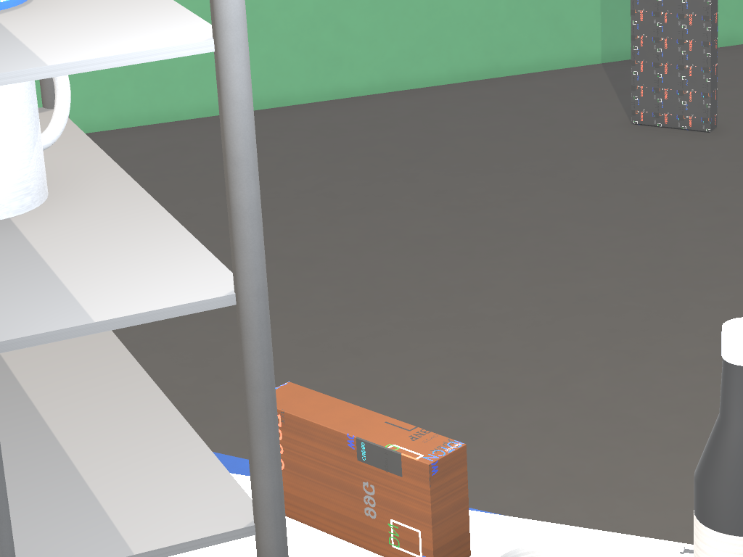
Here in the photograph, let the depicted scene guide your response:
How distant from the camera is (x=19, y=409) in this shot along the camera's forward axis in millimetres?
1286

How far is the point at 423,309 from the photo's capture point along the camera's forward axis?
348.8cm

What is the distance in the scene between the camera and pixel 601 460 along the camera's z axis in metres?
2.922

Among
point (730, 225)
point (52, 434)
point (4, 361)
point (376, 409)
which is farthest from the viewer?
point (730, 225)

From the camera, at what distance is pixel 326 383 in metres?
3.223

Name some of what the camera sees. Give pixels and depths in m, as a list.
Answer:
- mug [27, 144]: 1.207 m

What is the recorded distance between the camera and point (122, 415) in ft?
4.161

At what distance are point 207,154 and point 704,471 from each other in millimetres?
3273

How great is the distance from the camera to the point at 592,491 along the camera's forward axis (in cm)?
283.4

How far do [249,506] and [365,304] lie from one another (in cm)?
238.0

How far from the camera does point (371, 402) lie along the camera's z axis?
3145 mm

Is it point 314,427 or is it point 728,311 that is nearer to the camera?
point 314,427

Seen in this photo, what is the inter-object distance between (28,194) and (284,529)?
0.858 ft

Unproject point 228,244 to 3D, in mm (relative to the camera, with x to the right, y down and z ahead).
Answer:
(-270, -65, 3841)

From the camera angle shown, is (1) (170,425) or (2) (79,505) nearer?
(2) (79,505)

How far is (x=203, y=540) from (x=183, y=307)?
138 millimetres

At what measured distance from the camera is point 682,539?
269.3 centimetres

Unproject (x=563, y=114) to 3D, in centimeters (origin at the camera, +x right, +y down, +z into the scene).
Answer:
(42.4, -36.2, 449.3)
